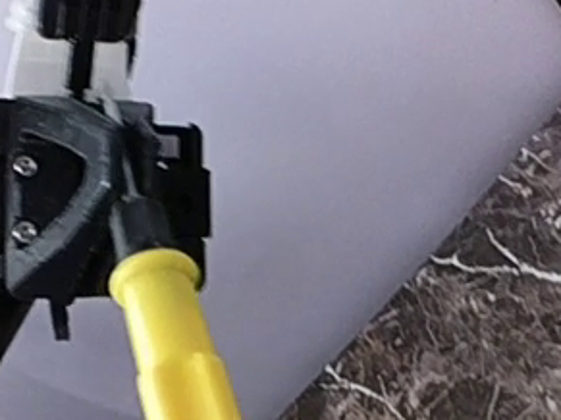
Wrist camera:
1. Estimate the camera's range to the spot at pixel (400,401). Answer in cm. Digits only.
56.1
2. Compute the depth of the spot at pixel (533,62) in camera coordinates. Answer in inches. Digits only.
29.7
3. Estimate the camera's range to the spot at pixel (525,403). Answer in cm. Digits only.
45.6
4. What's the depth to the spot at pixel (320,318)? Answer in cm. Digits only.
72.3
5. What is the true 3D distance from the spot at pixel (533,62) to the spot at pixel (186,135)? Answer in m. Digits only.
0.628
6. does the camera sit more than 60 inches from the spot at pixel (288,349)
No.
